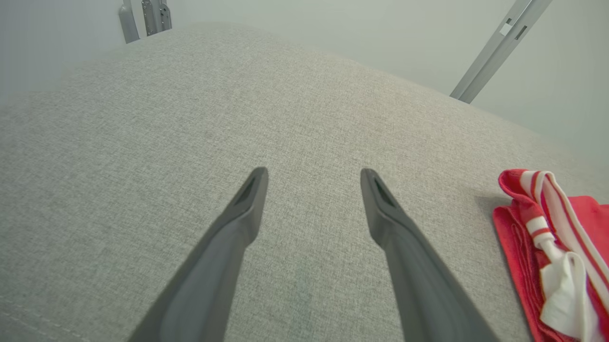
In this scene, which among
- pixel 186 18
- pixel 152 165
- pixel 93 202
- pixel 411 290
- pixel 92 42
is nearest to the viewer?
pixel 411 290

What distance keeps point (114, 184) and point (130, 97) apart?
0.333ft

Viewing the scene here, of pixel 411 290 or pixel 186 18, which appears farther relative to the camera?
pixel 186 18

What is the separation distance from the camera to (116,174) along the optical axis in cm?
16.2

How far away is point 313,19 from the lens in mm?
672

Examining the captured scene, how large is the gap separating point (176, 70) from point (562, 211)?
391 millimetres

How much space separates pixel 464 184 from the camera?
0.232 metres

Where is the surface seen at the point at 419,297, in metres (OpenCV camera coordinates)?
(0.029, 0.035, 0.058)

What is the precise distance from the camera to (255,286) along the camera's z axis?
0.458ft

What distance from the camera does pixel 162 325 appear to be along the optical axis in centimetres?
5.0

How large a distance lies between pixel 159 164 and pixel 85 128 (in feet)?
0.242

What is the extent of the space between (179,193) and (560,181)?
436mm

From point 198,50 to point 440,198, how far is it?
1.121ft

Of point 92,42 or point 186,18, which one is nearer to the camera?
point 92,42

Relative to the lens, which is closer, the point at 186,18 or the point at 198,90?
the point at 198,90

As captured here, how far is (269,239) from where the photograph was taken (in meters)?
0.157

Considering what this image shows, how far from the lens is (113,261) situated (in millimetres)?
131

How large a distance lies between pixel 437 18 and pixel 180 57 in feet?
2.085

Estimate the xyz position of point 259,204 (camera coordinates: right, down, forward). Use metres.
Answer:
(-0.018, 0.016, 0.089)

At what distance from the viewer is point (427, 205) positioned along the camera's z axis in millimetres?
203

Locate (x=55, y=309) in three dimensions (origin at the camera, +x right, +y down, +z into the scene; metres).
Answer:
(-0.135, 0.080, 0.114)

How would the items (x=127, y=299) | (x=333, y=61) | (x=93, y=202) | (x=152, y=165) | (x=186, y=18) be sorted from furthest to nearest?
(x=186, y=18) → (x=333, y=61) → (x=152, y=165) → (x=93, y=202) → (x=127, y=299)

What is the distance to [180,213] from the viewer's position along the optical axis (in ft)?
0.507
